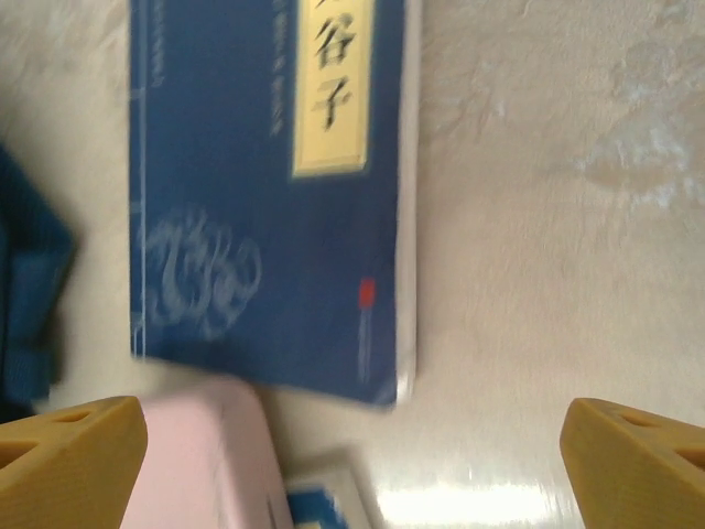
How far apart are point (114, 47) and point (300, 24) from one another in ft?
0.33

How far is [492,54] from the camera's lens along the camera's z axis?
0.14 m

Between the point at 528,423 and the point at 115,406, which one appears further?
the point at 528,423

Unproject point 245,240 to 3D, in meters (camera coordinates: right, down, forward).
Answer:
(-0.044, -0.009, 0.171)

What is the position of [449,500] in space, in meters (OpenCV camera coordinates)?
(0.034, 0.085, 0.153)

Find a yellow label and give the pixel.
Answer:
(331, 121)

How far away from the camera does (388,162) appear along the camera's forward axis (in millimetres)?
152

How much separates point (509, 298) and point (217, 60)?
0.14 meters

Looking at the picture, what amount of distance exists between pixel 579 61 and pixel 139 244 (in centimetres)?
18.8

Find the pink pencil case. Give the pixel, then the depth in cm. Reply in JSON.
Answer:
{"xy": [187, 463], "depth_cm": 14.9}

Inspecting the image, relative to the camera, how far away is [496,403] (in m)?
0.15

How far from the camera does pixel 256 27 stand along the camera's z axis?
16.4 centimetres

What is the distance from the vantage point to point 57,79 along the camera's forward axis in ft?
0.69

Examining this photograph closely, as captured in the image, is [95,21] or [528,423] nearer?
[528,423]

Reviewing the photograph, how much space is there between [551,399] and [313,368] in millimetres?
84

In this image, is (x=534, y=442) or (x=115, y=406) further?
(x=534, y=442)

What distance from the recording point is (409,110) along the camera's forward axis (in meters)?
0.15

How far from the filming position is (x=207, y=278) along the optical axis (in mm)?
180

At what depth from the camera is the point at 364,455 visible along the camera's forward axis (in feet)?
0.53
